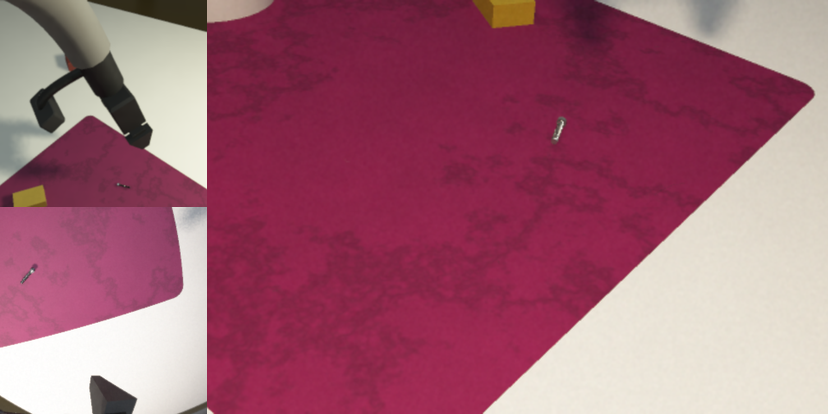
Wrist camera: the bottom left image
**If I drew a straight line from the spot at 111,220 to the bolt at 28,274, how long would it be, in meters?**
0.107 meters.

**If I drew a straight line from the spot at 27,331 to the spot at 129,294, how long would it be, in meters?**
0.151 meters.

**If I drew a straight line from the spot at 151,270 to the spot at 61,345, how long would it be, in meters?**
0.168 meters.

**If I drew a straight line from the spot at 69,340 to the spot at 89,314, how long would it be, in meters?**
0.056 meters.

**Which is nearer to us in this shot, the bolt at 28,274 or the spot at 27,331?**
The bolt at 28,274.

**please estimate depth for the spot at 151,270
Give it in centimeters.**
21.2 centimeters.

